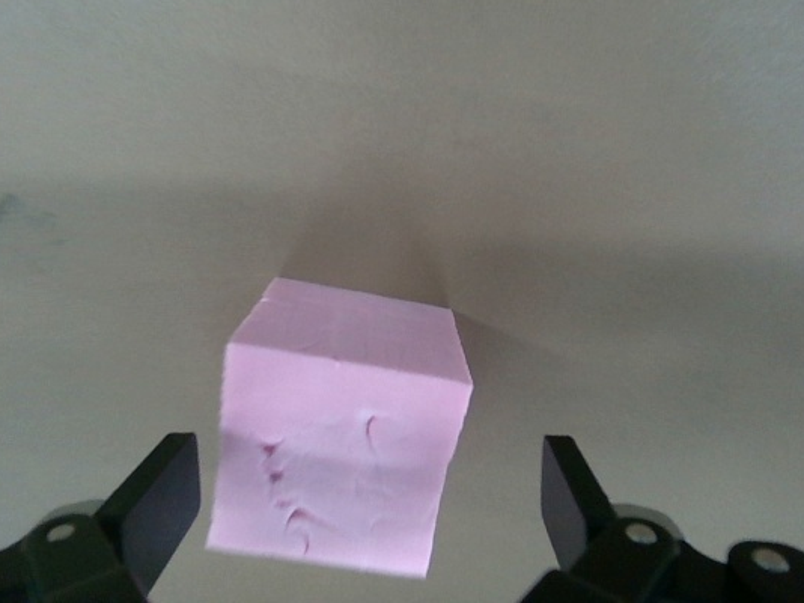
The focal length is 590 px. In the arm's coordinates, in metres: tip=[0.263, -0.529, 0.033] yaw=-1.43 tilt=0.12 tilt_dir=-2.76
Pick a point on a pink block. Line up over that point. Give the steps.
Pink block: pixel (347, 391)
Spot straight below the gripper: (370, 468)
Gap right in the image: about -0.005 m
Gap up in the image: about 0.031 m
Image right, in the arm's axes = (cos(yaw), sin(yaw)) = (cos(-1.43), sin(-1.43)) = (0.140, -0.990)
Image up, in the arm's axes = (-sin(yaw), cos(yaw)) = (0.990, 0.140)
Move = gap right * image right + gap up * image up = -0.005 * (0.140, -0.990) + 0.031 * (0.990, 0.140) = (0.030, 0.009) m
Goal = tip + move = (0.263, -0.529) + (0.030, 0.009) = (0.293, -0.520) m
Length of the move = sqrt(0.030^2 + 0.009^2) = 0.031 m
Lined up before the move (within 0.02 m)? 0.031 >= 0.02, so no
